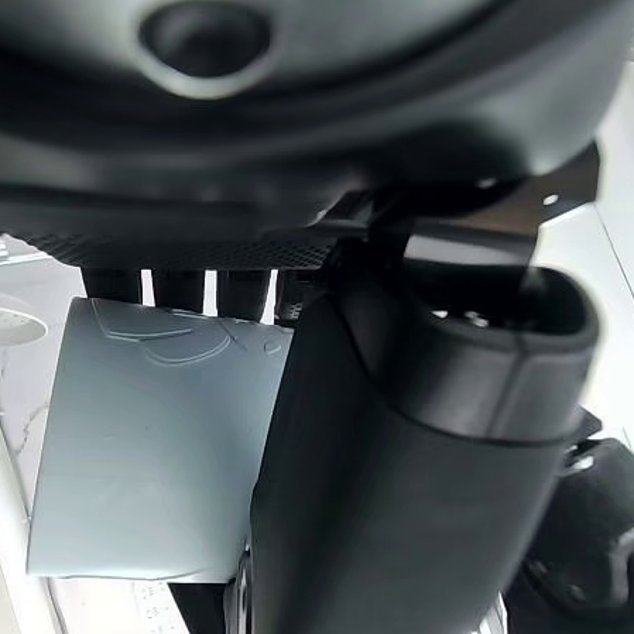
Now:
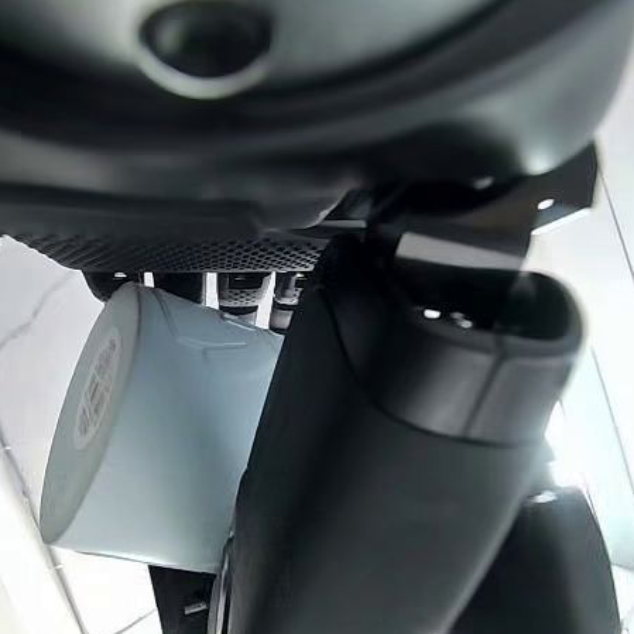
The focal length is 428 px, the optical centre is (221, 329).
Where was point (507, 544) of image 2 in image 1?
on the gripper
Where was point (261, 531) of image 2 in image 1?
on the gripper
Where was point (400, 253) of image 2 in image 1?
on the gripper
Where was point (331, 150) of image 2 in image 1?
on the gripper
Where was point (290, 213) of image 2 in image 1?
on the gripper
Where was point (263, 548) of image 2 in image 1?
on the gripper
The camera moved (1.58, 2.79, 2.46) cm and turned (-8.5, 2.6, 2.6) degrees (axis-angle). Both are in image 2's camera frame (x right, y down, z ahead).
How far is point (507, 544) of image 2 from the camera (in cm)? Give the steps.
In image 1: it moves with the camera, so can't triangulate
Depth ≈ 7.2 cm
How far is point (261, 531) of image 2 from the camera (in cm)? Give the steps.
In image 1: it moves with the camera, so can't triangulate
Depth ≈ 7.8 cm
